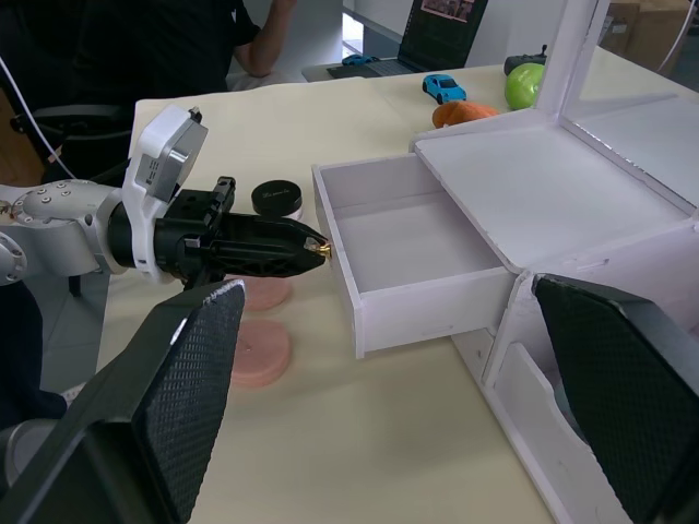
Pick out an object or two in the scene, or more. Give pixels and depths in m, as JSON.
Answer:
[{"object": "person", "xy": [164, 43], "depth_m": 0.947}]

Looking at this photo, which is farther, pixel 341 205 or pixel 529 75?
pixel 529 75

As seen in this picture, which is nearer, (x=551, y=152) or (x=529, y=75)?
(x=551, y=152)

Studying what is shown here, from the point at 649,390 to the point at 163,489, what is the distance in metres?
0.07

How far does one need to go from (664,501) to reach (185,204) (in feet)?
0.92

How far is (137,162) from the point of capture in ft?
0.81

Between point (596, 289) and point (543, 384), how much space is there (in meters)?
0.17

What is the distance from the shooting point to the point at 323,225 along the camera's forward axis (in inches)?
12.01

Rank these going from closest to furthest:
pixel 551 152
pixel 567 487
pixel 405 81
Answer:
pixel 567 487 < pixel 551 152 < pixel 405 81

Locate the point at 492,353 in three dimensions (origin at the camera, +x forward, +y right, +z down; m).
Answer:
(0.273, 0.091, 0.061)

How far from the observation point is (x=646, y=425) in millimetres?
66

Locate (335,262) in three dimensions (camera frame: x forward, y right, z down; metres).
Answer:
(0.271, -0.009, 0.003)

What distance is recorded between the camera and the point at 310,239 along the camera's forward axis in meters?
0.28

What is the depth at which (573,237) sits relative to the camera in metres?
0.24

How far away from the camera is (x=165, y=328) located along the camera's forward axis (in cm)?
7.1

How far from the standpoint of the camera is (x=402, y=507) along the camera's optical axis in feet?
0.81

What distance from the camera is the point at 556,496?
236mm

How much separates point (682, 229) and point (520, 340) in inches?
4.31
